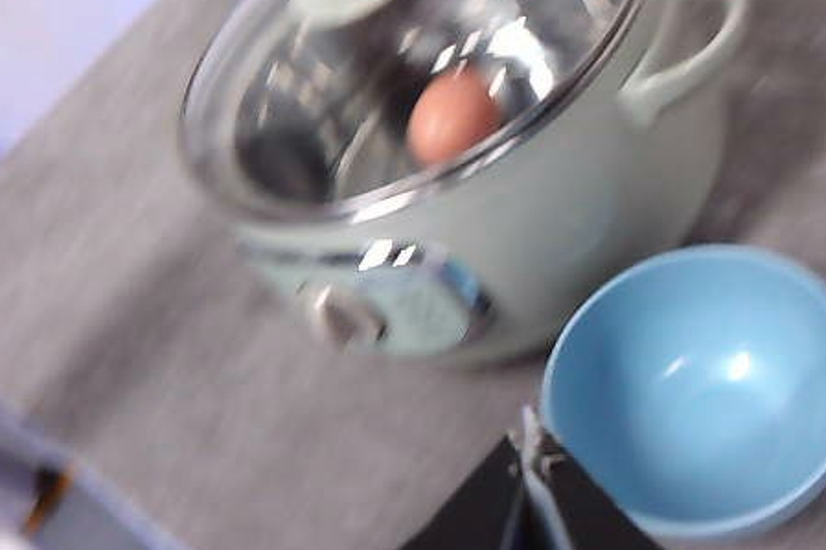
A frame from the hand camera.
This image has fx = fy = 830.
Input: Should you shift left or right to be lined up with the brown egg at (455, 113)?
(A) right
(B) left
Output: (B)
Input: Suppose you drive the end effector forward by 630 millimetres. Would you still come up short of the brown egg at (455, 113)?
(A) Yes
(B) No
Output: (B)
